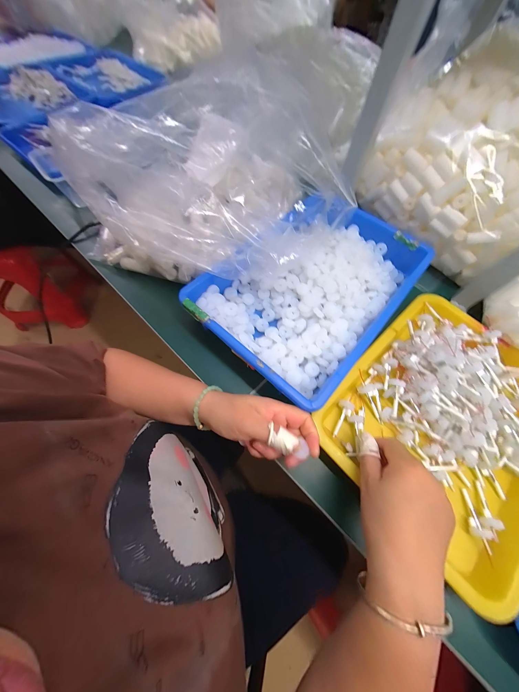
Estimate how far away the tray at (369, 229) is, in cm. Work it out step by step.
Edge pixels: (373, 215), (246, 363)
Physical size ≈ 31.2 cm
Apparent size = sqrt((373 - 246)^2 + (363 - 215)^2) = 195 px
Focal length ≈ 220 px
Distance from the camera = focal length * physical size / apparent size = 220 * 31.2 / 195 = 35.2 cm
